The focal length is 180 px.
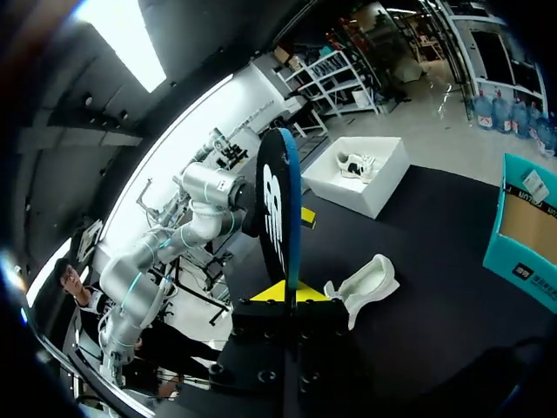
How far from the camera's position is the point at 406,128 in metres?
2.013

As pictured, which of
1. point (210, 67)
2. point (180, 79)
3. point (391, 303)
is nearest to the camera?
point (391, 303)

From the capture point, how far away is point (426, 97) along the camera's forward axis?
2147 mm

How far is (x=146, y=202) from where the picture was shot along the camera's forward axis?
3.713 metres

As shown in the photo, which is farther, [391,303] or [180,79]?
[180,79]

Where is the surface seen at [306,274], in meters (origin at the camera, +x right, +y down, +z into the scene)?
(0.056, 0.221, 0.641)

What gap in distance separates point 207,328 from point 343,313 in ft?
8.828

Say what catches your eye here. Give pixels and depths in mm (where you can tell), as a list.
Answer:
- white box (366, 173): 703 mm
- shoe (366, 282): 439 mm
- insole (278, 209)

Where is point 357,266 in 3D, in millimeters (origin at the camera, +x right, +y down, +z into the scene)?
(207, 165, 533)

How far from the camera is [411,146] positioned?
5.775 feet

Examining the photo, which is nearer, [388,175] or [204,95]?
[388,175]

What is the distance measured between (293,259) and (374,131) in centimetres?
304.6

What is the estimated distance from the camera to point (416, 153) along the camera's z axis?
5.377ft

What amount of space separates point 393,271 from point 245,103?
16.369ft

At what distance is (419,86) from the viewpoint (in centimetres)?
251.7

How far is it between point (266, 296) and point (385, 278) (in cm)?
38.7

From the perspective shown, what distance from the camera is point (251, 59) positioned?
3500 millimetres

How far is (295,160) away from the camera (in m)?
0.088
